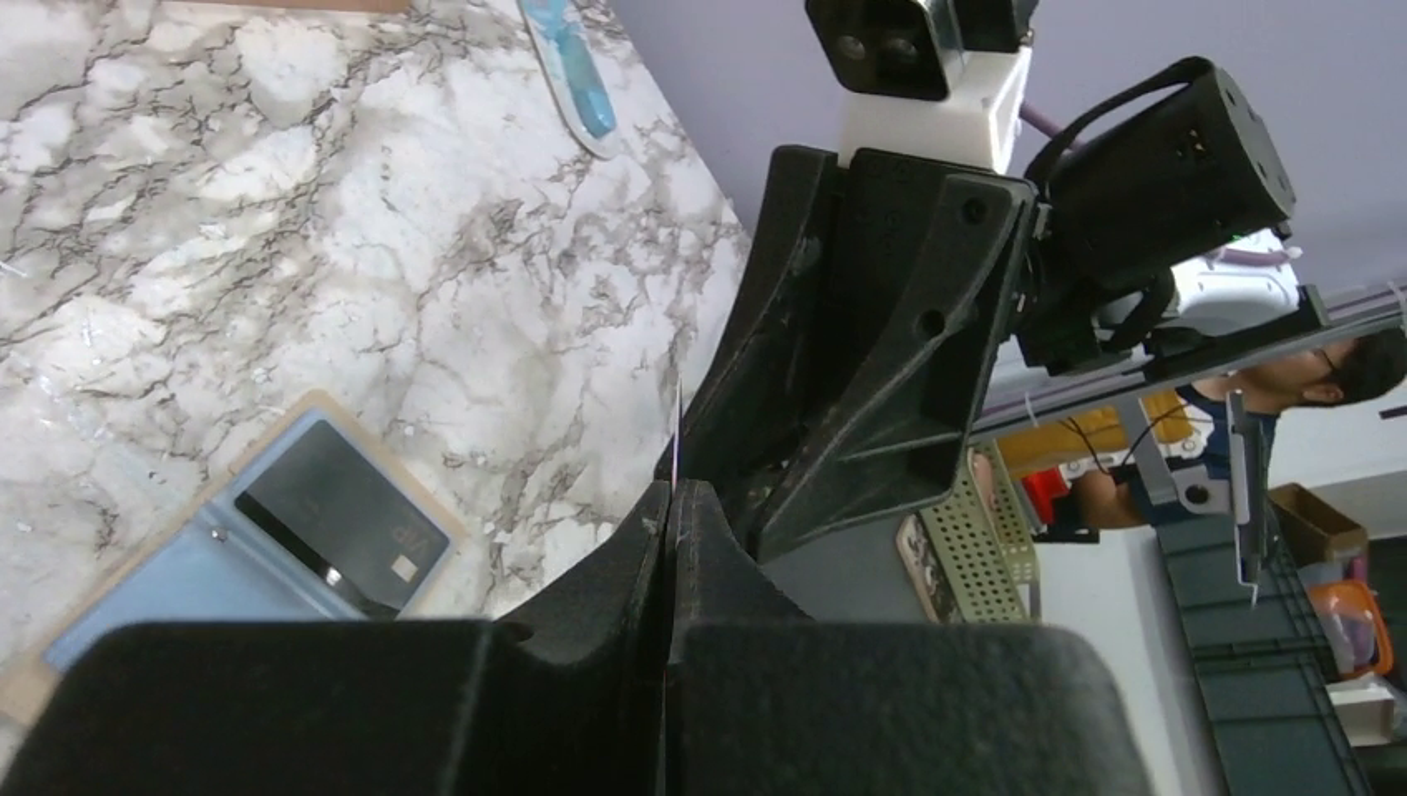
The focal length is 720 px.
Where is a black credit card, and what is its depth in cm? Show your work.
Pixel: (324, 504)
Endpoints: (277, 460), (413, 591)
Size in the image = √((413 − 277)² + (591 − 460)²) = 189 px
Physical size ≈ 8.4 cm
Distance = focal length × physical size ÷ size in the image = 720 × 8.4 ÷ 189 = 32.0 cm
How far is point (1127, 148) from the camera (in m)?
0.244
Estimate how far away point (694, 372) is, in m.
0.609
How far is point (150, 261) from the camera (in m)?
0.292
